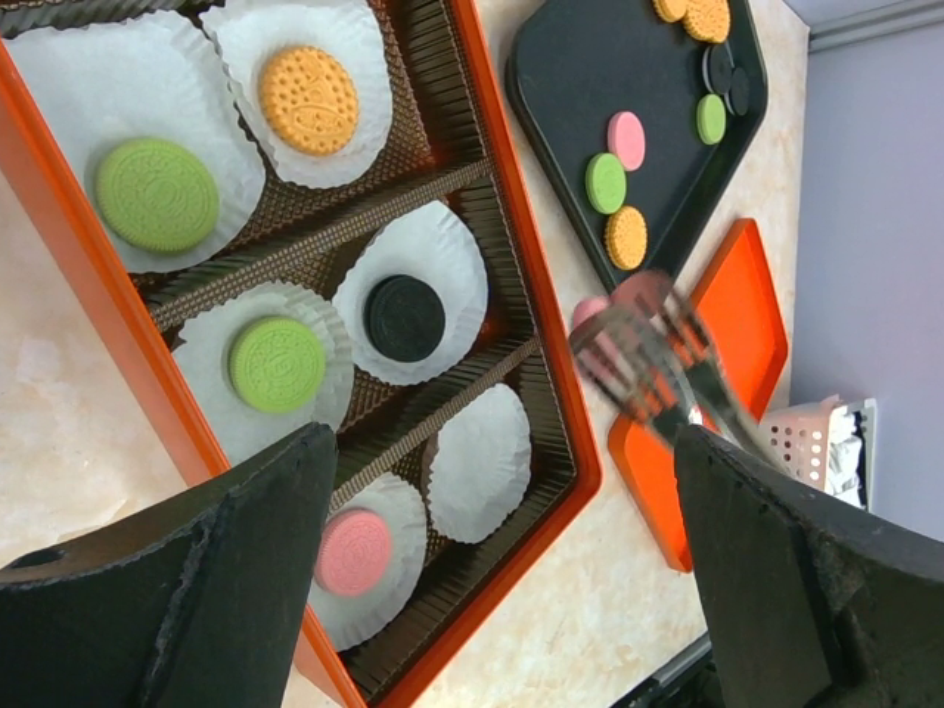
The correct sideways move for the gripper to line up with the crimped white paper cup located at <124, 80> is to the left.
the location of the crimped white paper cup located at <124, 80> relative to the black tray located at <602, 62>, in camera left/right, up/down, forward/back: 221 millimeters left, 114 millimeters down and 234 millimeters back
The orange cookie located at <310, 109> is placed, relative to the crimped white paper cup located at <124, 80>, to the right in this shot.
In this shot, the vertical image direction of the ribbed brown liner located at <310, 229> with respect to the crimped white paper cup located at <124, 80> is down.
